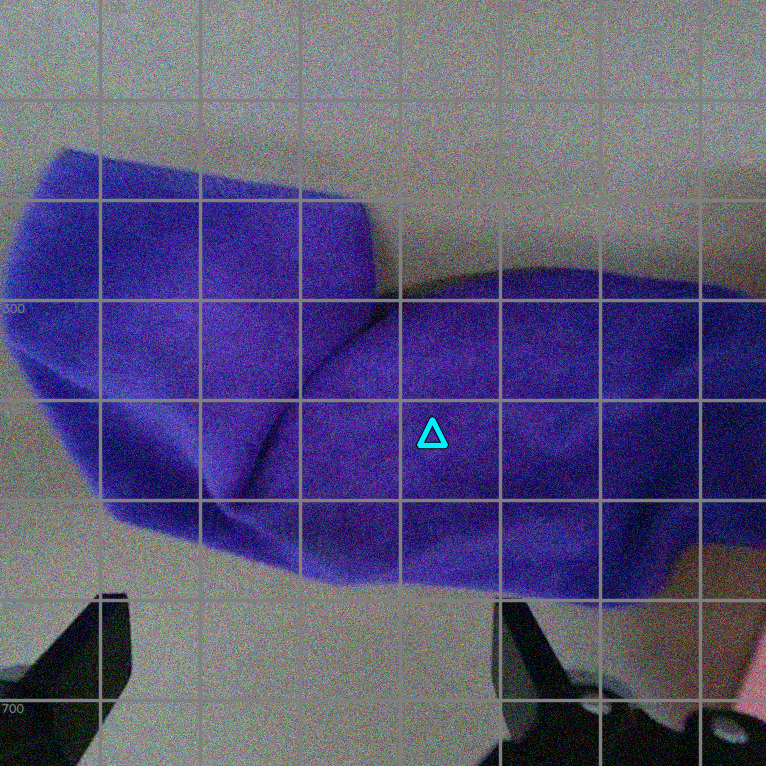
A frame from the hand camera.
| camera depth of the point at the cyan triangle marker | 21.6cm |
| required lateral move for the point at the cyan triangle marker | Right |
